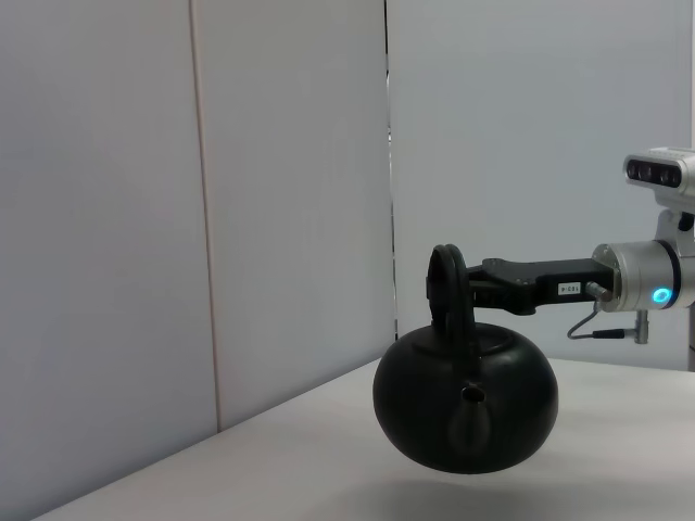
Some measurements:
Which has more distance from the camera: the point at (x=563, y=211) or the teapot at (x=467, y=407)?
The point at (x=563, y=211)
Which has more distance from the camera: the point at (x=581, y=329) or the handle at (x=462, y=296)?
The point at (x=581, y=329)
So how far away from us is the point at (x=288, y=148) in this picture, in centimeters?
78.8 cm
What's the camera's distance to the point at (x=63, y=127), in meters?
0.532 m
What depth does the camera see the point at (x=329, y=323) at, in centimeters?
87.6 cm
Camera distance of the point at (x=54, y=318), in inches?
20.9 in
